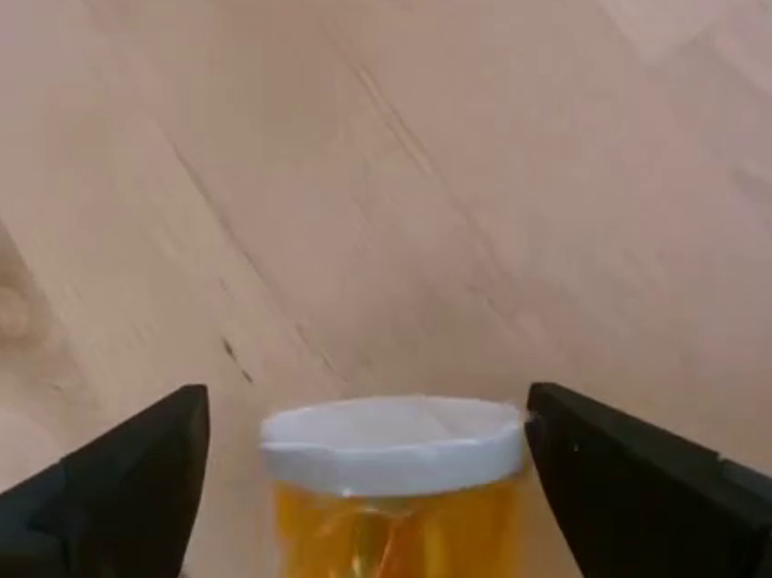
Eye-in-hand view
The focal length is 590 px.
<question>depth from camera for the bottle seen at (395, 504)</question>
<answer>9.3 centimetres.</answer>
